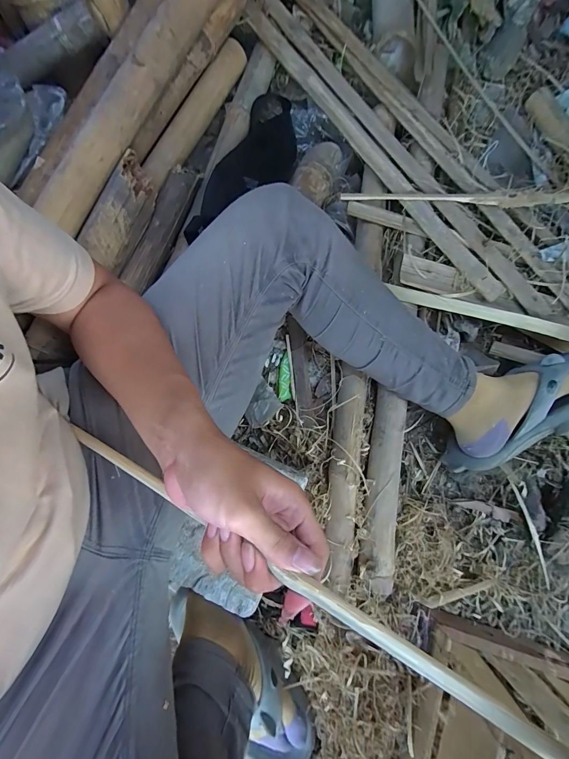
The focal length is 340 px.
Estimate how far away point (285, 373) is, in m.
0.595
